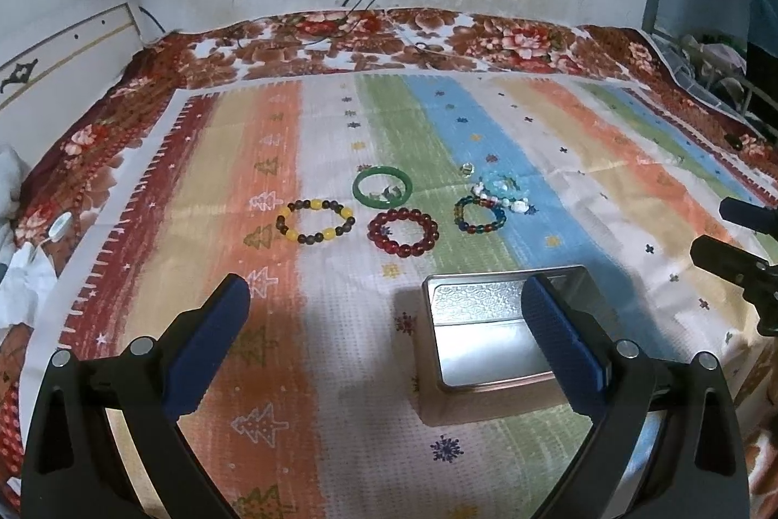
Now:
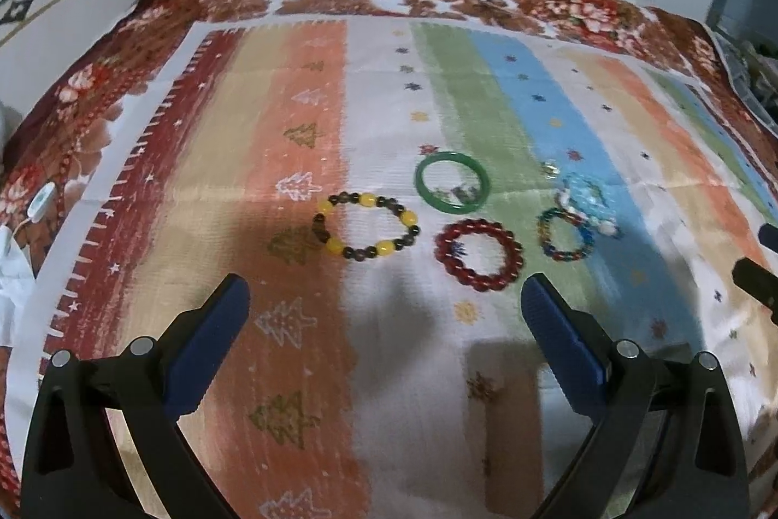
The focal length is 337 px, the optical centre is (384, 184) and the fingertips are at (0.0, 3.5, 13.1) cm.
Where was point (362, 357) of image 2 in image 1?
[310, 300]
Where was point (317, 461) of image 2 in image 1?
[276, 377]
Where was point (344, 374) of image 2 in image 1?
[296, 311]
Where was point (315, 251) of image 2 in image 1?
[277, 239]
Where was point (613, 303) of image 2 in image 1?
[525, 260]
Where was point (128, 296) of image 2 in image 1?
[138, 282]
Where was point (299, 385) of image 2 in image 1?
[264, 321]
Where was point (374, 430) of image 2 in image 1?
[319, 348]
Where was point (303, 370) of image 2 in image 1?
[267, 311]
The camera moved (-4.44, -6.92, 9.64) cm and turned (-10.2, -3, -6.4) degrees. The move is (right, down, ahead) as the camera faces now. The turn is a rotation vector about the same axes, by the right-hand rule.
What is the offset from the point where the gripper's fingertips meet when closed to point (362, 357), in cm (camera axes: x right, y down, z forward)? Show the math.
In image 1: (310, 300)
Lens distortion: large, but it mostly cancels out here
Without the rotation = (310, 300) rotated by (10.2, 3, 6.4) degrees = (322, 228)
Parallax in y = 228 − 357 = -129 px
Pixels from centre = 228 − 184 = 44 px
Depth = (focal length × move down − pixels from centre × move ahead) / parallax = (337 × (-6.92) − 44 × 9.64) / (-129) = (-2332.04 − 424.16) / (-129) = -2756.2 / (-129) = 21.4 cm
Right of the camera ≈ -1.5 cm
Down from the camera ≈ 12.2 cm
From the fingertips = (right, down, depth) − fingertips = (-1.5, 12.2, 21.4) − (0.0, 3.5, 13.1) = (-1.5, 8.7, 8.3) cm
Would the fingertips close on that exact spot? no
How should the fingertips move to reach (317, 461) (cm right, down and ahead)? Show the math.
In image 1: (276, 377)
Lens distortion: too large to triangulate
Depth by eye ≈ 15.1 cm
Right of the camera ≈ -4.1 cm
Down from the camera ≈ 16.9 cm
From the fingertips = (right, down, depth) − fingertips = (-4.1, 16.9, 15.1) − (0.0, 3.5, 13.1) = (-4.1, 13.4, 2.0) cm
Would the fingertips close on that exact spot? no
